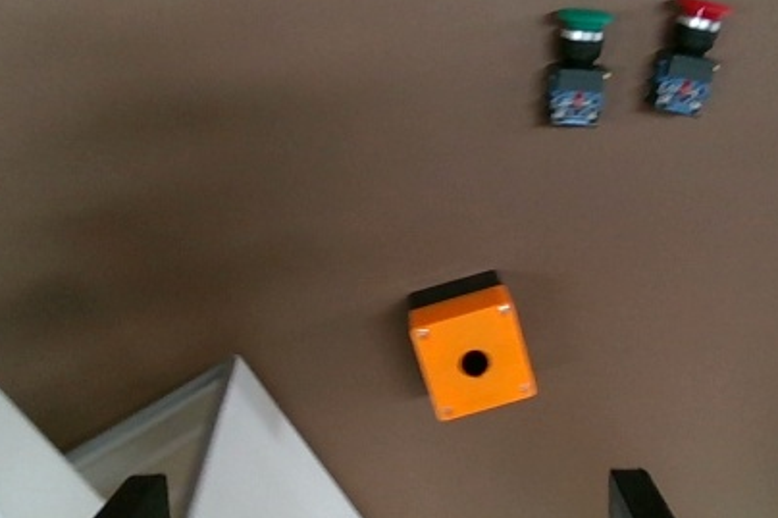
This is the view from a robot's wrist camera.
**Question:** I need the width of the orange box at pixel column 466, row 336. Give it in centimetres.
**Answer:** 7.5

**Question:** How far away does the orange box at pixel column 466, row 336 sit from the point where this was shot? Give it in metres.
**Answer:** 0.523

